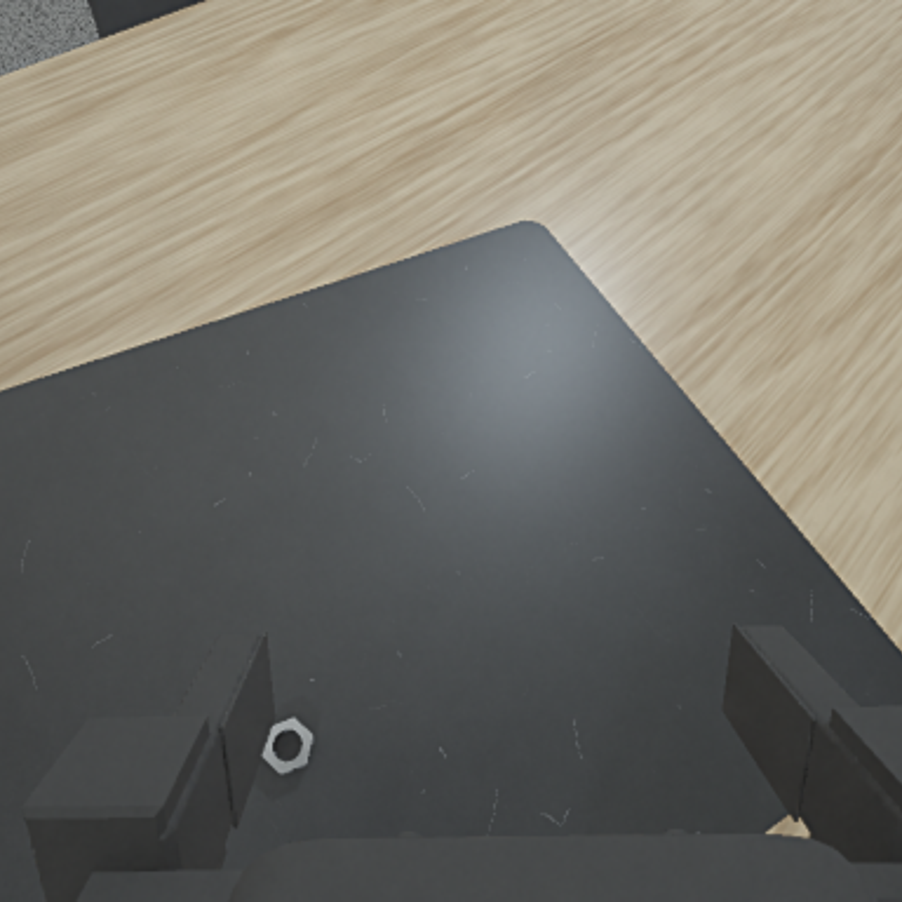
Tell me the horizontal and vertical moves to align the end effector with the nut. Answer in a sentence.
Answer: The offset is 59 mm left and 81 mm down.
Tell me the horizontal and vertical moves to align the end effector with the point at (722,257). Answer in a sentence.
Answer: The offset is 158 mm right and 87 mm up.
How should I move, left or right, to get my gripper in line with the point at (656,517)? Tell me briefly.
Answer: Right, I think.
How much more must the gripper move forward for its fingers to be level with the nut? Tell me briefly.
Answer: About 67 mm along the axis.
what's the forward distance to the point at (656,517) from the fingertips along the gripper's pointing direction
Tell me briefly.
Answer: Looks like 154 mm.
